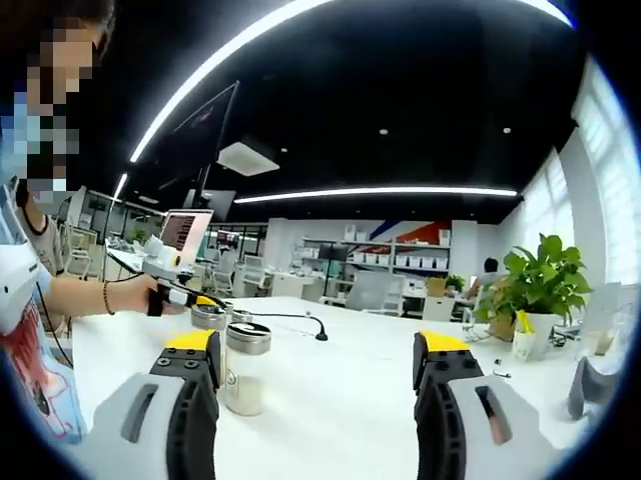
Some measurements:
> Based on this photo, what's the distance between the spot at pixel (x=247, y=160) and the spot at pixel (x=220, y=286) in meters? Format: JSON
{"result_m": 2.10}
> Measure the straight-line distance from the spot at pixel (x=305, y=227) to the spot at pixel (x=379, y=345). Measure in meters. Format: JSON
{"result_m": 5.12}
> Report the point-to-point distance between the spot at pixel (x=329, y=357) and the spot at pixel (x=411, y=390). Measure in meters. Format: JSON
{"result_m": 0.22}
